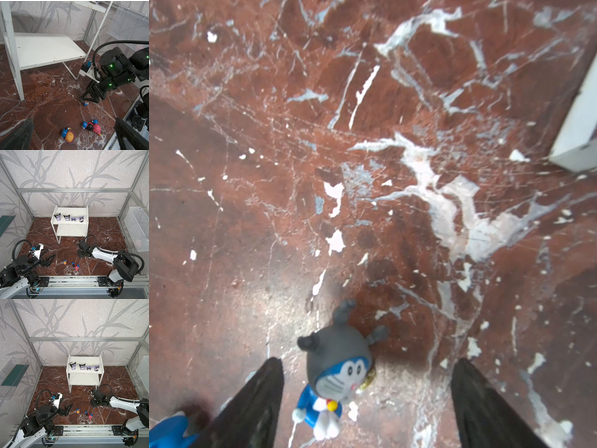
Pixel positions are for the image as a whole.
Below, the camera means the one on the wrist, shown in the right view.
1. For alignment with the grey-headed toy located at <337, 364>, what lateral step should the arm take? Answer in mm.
Left 9mm
